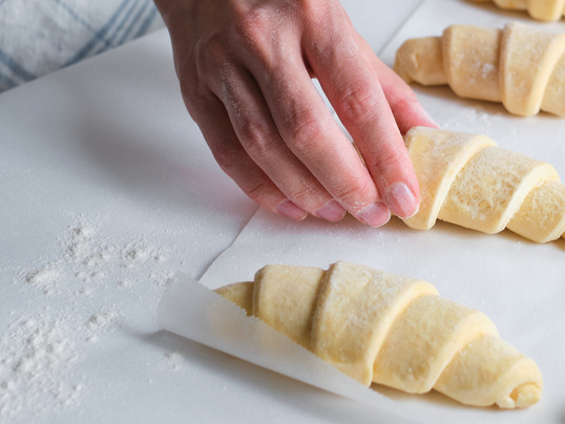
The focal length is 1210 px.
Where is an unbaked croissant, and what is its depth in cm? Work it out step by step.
Location: (392, 331)
Endpoints: (225, 287), (540, 384)
Apparent size = √((540 - 225)² + (384 - 287)²) = 330 px
True size ≈ 12.3 cm
Distance = focal length × true size / apparent size = 1210 × 12.3 / 330 = 45.1 cm
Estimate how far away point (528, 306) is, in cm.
49.4
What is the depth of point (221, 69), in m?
0.51
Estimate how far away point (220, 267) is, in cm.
50.9
